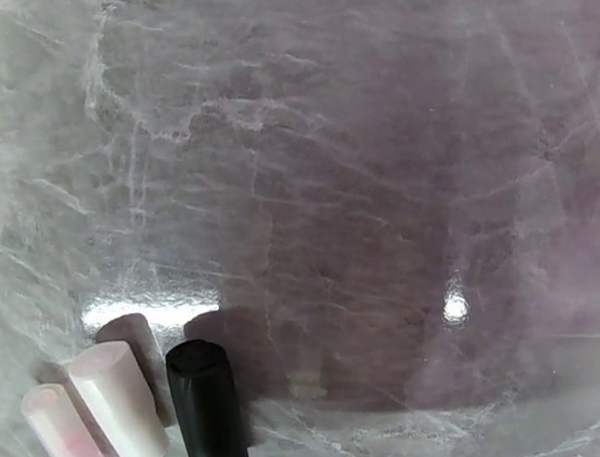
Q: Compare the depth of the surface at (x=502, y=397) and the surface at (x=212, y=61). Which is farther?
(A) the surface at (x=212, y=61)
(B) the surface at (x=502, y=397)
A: (B) the surface at (x=502, y=397)
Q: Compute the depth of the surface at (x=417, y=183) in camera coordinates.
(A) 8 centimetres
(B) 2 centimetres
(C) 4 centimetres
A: (A) 8 centimetres
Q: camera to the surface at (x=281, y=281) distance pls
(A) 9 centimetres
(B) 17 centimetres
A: (A) 9 centimetres
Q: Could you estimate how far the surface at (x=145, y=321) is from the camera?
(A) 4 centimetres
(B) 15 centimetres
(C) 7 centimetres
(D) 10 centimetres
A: (D) 10 centimetres
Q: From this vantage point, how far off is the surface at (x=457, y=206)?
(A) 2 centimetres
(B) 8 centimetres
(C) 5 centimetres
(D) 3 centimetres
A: (B) 8 centimetres
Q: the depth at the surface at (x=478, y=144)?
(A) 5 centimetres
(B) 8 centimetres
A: (B) 8 centimetres
